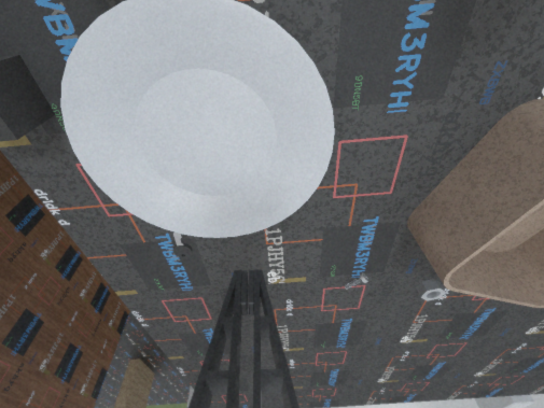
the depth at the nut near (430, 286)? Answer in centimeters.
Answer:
33.5 centimeters or so.
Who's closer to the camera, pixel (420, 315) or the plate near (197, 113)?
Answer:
Pretty sure it's the plate near (197, 113).
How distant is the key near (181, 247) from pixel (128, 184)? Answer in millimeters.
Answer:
Somewhere around 91 millimeters.
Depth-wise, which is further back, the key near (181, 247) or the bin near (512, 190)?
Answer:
The key is the farther one.
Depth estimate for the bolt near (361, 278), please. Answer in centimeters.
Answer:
That's 31.7 centimeters.
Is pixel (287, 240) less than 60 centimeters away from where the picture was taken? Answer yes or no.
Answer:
yes
